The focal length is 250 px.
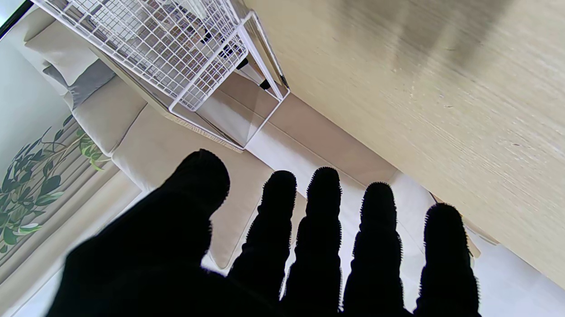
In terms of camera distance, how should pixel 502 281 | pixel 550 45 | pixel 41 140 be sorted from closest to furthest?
pixel 550 45
pixel 502 281
pixel 41 140

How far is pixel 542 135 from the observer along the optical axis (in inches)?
5.94

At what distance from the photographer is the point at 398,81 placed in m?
0.212

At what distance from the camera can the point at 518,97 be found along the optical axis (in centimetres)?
14.2

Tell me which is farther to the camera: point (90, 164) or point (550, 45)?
point (90, 164)

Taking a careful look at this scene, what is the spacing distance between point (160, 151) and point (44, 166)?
305 millimetres

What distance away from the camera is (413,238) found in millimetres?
503

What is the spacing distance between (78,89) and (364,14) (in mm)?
777

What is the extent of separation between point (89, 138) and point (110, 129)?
2.51 inches

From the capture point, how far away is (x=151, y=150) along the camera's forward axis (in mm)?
589

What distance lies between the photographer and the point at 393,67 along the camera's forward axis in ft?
0.657

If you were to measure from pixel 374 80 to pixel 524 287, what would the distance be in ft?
1.682

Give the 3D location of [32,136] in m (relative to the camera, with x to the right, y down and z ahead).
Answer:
(-0.653, -0.056, 0.652)

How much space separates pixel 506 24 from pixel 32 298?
886 millimetres

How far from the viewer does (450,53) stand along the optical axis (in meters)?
0.151

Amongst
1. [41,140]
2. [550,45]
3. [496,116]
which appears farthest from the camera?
[41,140]

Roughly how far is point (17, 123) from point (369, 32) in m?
0.914

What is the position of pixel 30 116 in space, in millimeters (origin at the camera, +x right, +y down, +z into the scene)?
(-677, -114, 671)

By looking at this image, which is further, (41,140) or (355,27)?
(41,140)

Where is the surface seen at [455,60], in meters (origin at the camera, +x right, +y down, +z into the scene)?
(0.110, -0.062, 0.153)

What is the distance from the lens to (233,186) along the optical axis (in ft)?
1.798

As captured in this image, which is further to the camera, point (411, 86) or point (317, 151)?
point (317, 151)

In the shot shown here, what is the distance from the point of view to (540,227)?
0.238m
